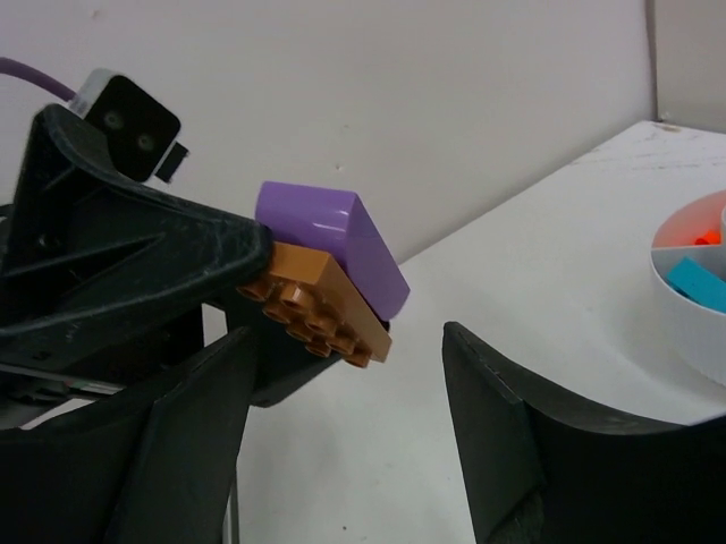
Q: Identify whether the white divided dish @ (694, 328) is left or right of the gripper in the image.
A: Going by the photo, right.
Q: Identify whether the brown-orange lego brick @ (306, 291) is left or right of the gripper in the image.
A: Going by the photo, left.
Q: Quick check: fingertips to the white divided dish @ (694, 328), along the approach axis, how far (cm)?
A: Something like 7.9 centimeters.
